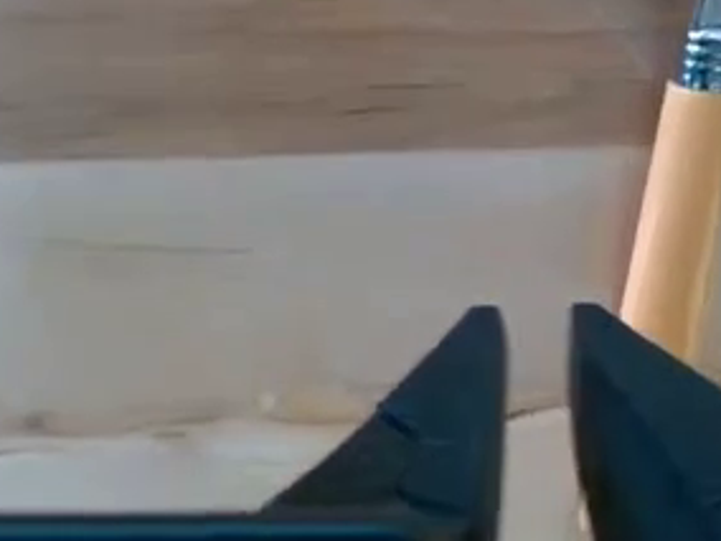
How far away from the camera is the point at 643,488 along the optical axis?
0.241 ft

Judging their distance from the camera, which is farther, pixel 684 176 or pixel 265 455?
pixel 265 455

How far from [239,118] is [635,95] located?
0.068 metres

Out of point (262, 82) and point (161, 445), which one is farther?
point (161, 445)

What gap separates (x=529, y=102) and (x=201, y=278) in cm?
6.3

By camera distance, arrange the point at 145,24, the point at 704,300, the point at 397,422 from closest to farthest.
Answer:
the point at 397,422 < the point at 145,24 < the point at 704,300

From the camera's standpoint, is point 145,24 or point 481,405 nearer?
point 481,405

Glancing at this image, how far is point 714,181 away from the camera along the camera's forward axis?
13.7 centimetres

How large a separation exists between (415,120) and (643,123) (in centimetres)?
4.1

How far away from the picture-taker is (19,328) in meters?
0.146

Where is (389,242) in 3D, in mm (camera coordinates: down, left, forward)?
(-5, -5, 145)

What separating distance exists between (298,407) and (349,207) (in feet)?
0.133

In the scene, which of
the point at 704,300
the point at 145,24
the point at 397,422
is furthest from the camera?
the point at 704,300

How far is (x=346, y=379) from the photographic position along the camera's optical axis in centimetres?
15.6

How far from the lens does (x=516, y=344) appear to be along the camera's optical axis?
0.157 meters

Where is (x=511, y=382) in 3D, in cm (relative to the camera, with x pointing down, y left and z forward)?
(2.2, -3.0, 16.1)

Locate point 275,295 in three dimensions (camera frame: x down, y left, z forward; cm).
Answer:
(0.4, 1.4, 14.8)

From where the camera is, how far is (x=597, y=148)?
0.142 metres

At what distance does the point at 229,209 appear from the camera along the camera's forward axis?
14.0cm

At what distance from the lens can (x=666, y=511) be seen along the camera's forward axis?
0.223ft

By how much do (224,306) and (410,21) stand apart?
58 millimetres

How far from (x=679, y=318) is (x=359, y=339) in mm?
58

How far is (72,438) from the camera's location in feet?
0.510
